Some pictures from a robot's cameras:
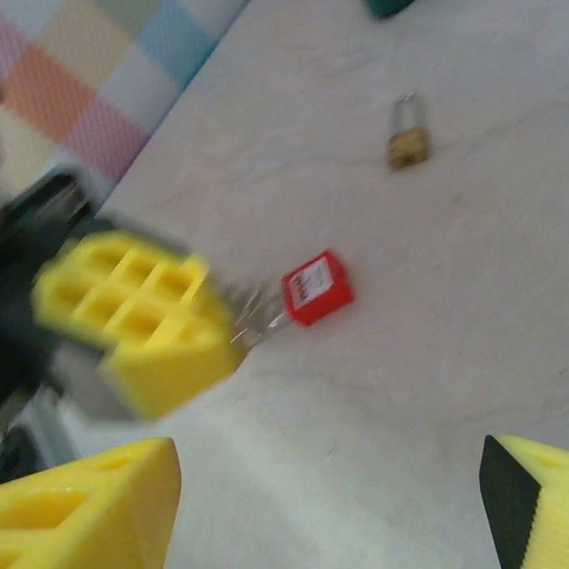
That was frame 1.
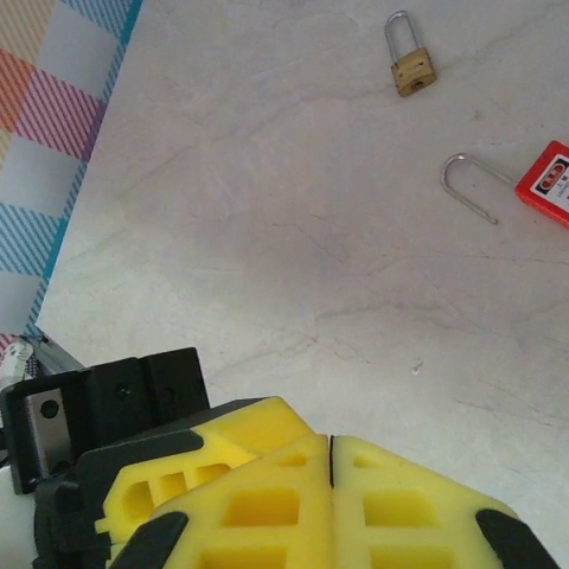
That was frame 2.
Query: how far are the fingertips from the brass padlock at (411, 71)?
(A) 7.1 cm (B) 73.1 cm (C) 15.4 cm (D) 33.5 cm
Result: D
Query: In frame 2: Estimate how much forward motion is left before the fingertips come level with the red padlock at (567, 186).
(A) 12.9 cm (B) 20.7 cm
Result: B
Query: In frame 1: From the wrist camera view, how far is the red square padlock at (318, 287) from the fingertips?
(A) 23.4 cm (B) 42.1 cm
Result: A
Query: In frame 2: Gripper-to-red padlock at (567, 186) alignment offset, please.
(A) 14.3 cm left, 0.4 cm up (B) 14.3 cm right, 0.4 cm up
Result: B
